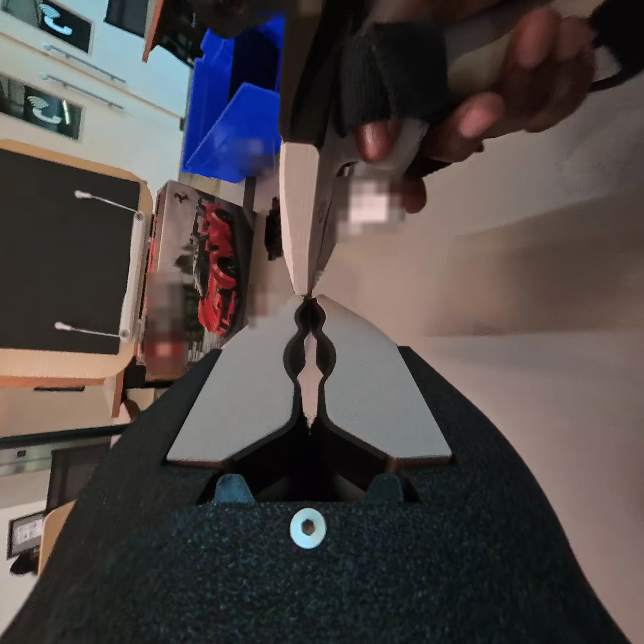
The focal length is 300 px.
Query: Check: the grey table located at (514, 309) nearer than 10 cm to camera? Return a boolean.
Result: False
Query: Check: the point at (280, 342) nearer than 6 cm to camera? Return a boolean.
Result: False
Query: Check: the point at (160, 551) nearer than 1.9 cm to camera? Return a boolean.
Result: False
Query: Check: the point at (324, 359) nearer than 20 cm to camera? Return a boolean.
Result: True
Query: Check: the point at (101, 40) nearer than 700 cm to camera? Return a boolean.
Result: True
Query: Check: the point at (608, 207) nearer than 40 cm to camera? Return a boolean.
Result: True
